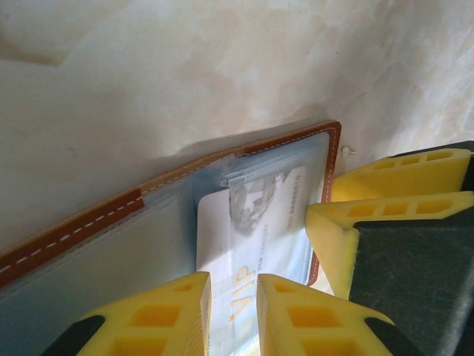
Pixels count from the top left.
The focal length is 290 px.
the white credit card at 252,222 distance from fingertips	2.5 centimeters.
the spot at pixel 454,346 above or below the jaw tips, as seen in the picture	Below.
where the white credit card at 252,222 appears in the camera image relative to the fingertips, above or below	Above.
